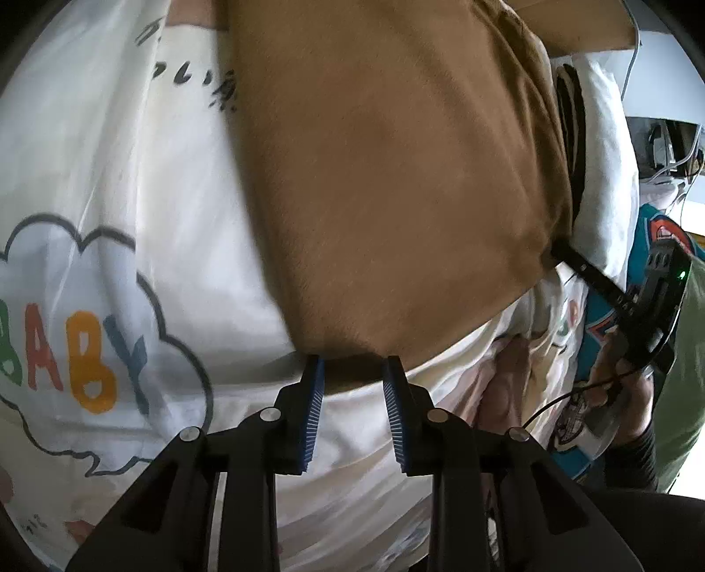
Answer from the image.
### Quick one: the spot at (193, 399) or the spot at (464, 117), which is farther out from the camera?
the spot at (464, 117)

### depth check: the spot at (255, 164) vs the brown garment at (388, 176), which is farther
the brown garment at (388, 176)

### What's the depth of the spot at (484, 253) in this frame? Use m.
roughly 0.170 m

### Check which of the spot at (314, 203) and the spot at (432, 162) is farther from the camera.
the spot at (432, 162)

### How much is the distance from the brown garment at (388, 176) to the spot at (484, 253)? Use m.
roughly 0.092 m

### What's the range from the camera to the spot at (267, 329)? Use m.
roughly 0.112 m

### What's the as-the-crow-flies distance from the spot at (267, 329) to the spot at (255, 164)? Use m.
roughly 0.069 m

